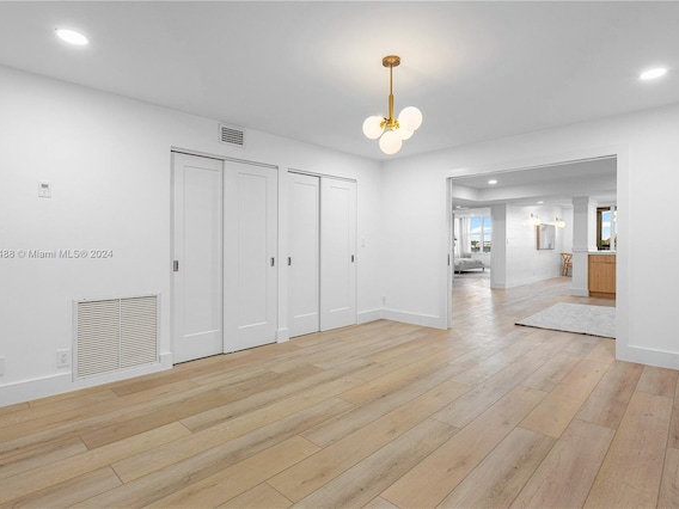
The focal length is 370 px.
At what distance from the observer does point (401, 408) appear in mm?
2755

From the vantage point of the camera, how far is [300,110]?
379cm

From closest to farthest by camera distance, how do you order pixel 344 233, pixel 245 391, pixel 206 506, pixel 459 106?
1. pixel 206 506
2. pixel 245 391
3. pixel 459 106
4. pixel 344 233

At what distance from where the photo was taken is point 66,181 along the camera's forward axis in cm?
314

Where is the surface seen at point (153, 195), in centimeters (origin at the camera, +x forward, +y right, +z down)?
(363, -179, -57)

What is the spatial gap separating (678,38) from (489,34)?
4.16 feet

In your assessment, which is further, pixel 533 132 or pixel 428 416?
pixel 533 132

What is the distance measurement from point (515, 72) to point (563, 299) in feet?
22.1

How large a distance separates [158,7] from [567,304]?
26.5 ft

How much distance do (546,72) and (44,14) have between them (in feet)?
11.3

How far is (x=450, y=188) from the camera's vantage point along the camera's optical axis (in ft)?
17.5

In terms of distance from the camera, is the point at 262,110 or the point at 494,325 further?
the point at 494,325

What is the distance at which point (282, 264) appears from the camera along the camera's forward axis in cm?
475

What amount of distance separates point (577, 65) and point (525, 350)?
9.52 feet

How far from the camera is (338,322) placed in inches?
214

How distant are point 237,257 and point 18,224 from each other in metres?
1.93

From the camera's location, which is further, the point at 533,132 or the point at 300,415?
the point at 533,132

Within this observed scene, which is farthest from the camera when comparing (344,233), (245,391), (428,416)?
(344,233)

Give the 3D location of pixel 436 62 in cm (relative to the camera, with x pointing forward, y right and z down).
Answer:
(275, 72, -141)

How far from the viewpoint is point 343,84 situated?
3.15 metres

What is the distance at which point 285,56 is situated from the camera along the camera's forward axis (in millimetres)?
2714

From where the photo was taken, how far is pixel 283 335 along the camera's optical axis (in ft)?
15.4

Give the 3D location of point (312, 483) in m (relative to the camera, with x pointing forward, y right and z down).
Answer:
(1.89, -0.13, 1.15)
